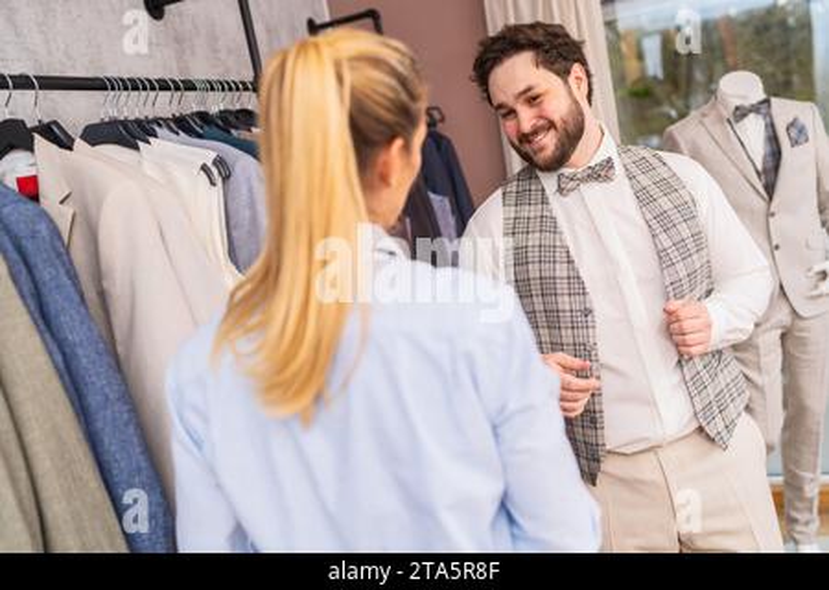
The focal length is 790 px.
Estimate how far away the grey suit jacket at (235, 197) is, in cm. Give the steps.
Endpoints: (162, 128), (246, 271)
Real size ≈ 27.2 cm
Apparent size = √((246 − 162)² + (271 − 128)²) = 166 px
Depth = focal length × real size / apparent size = 790 × 27.2 / 166 = 129.4 cm
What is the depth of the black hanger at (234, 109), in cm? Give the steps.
Endpoints: (233, 79), (233, 130)
Real size ≈ 10.3 cm
Apparent size = 130 − 79 = 51 px
Depth = focal length × real size / apparent size = 790 × 10.3 / 51 = 159.5 cm
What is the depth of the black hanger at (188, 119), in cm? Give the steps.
Endpoints: (188, 78), (188, 134)
Real size ≈ 10.5 cm
Apparent size = 134 − 78 = 56 px
Depth = focal length × real size / apparent size = 790 × 10.5 / 56 = 148.1 cm
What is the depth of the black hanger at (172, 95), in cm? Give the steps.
Endpoints: (174, 79), (157, 126)
Real size ≈ 9.0 cm
Apparent size = √((174 − 157)² + (126 − 79)²) = 50 px
Depth = focal length × real size / apparent size = 790 × 9.0 / 50 = 142.2 cm
